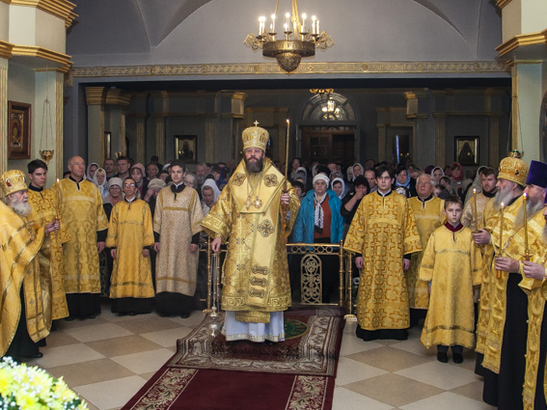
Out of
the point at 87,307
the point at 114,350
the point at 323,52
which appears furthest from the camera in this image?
the point at 323,52

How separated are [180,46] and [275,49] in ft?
11.9

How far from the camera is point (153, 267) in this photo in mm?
7885

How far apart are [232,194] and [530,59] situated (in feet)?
11.5

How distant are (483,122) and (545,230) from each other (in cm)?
1401

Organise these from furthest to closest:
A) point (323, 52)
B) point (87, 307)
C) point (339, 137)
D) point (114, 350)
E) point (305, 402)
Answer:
point (339, 137), point (323, 52), point (87, 307), point (114, 350), point (305, 402)

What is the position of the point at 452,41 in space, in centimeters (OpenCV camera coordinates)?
(324, -297, 1224)

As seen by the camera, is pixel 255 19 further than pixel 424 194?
Yes

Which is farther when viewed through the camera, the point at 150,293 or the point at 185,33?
the point at 185,33

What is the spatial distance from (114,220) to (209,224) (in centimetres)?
192

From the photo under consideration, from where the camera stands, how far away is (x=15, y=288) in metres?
5.55

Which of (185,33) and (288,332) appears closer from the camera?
(288,332)

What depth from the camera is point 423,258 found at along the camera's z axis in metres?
5.99

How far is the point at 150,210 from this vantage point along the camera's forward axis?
25.4 feet

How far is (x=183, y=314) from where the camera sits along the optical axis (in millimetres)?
7553

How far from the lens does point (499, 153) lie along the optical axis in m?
17.2

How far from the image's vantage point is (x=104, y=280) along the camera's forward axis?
8013 millimetres

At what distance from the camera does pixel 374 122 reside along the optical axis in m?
21.3

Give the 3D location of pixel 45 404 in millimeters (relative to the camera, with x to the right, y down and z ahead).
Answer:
(-722, 631, 2177)

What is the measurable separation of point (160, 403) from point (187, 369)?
78 cm

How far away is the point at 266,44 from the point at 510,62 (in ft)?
11.8

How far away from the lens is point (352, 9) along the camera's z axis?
12309 millimetres

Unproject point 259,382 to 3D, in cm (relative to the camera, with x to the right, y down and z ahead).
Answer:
(-11, 137, 536)
